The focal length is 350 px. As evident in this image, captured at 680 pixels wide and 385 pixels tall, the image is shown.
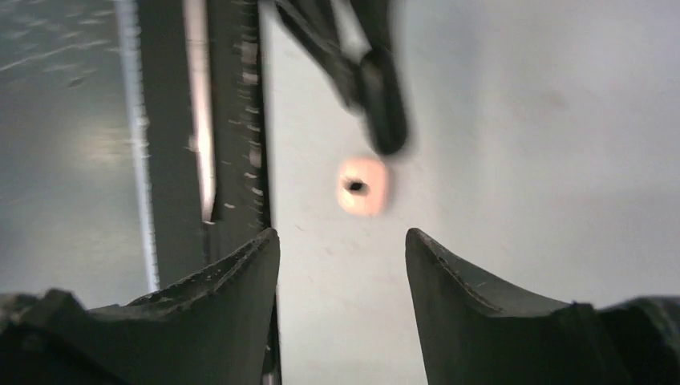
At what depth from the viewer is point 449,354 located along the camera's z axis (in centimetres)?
8.8

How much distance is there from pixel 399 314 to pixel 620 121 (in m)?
0.274

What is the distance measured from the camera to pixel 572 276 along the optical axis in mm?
331

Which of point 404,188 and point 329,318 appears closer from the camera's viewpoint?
point 404,188

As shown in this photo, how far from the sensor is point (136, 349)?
50 mm

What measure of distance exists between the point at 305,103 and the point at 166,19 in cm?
15.9

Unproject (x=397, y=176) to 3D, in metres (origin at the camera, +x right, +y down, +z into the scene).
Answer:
(0.053, -0.016, 0.335)

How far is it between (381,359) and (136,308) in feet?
1.108

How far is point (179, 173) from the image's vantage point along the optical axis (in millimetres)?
351

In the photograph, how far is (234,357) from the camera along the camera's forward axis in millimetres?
88

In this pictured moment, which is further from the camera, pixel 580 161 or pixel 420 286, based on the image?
pixel 580 161

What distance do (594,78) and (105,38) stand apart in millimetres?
468

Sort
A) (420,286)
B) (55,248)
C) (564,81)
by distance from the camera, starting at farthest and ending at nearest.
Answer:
(55,248)
(564,81)
(420,286)

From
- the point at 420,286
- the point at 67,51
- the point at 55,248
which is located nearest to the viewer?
the point at 420,286

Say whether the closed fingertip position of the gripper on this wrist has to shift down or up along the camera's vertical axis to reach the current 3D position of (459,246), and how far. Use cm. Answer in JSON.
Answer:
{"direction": "down", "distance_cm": 3.5}

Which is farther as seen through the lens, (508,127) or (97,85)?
(97,85)

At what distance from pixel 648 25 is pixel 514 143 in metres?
0.148

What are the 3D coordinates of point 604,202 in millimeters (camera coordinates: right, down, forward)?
(244, 9, 319)

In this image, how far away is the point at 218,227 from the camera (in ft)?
1.166

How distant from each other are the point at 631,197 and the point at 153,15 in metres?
0.486

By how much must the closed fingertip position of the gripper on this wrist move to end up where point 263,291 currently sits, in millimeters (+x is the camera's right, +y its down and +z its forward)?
(-27, 16, -31)

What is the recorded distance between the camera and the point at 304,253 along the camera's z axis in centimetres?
35.4

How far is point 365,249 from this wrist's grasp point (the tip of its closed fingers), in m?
0.203

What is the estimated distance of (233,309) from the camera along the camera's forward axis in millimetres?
88

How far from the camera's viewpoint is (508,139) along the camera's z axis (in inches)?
12.63

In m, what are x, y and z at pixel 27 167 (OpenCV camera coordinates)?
(-0.339, -0.028, 0.367)

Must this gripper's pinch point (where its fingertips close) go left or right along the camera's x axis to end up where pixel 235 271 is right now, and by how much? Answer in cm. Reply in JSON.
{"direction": "left", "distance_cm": 2.9}
